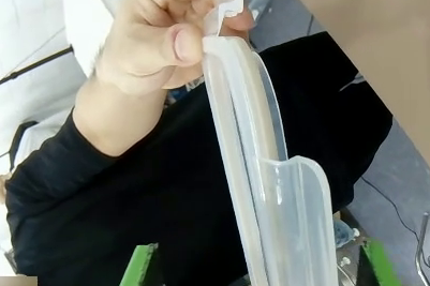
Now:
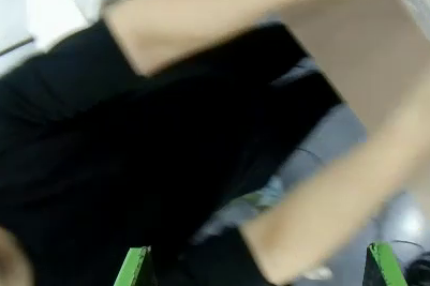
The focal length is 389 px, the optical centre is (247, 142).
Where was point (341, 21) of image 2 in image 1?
[399, 44]
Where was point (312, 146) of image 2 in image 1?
hidden
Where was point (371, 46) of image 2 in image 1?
out of view
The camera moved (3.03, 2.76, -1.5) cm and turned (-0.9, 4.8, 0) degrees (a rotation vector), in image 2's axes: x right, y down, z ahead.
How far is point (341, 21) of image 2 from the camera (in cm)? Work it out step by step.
Same point in image 1: (399, 44)
Lens distortion: too large to triangulate
Depth by eye: about 49.6 cm
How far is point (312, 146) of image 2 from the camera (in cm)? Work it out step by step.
Same point in image 1: hidden, so can't triangulate
Depth by eye: about 204.5 cm
